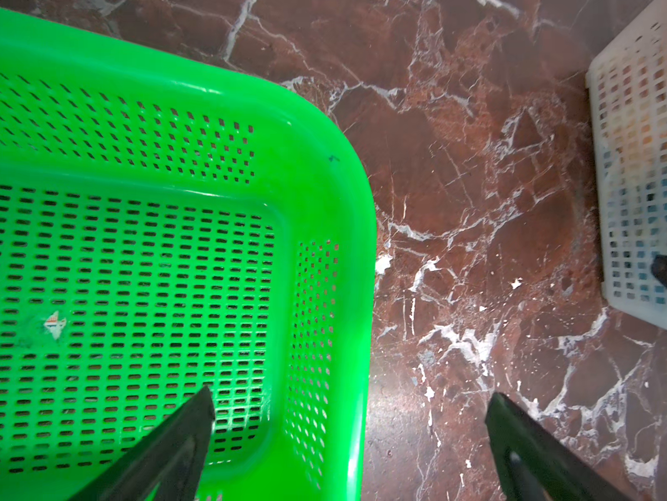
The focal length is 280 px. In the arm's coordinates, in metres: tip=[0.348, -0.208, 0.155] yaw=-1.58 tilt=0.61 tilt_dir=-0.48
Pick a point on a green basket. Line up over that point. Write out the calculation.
Green basket: pixel (318, 130)
Going straight down, the gripper lands at: (299, 337)
Error right in the picture ≈ 0.001 m
Error up in the picture ≈ 0.111 m
Picture right, in the arm's axes = (cos(yaw), sin(yaw)) = (cos(-1.58), sin(-1.58)) = (-0.009, -1.000)
Picture up, in the arm's axes = (-sin(yaw), cos(yaw)) = (1.000, -0.009)
Move = error right × picture right + error up × picture up = 0.001 × (-0.009, -1.000) + 0.111 × (1.000, -0.009) = (0.111, -0.002) m
New position = tip + move = (0.348, -0.208) + (0.111, -0.002) = (0.459, -0.210) m
Length of the move = √(0.111² + (-0.002)²) = 0.111 m
Lined up already (within 0.02 m)? 0.111 ≥ 0.02, so no
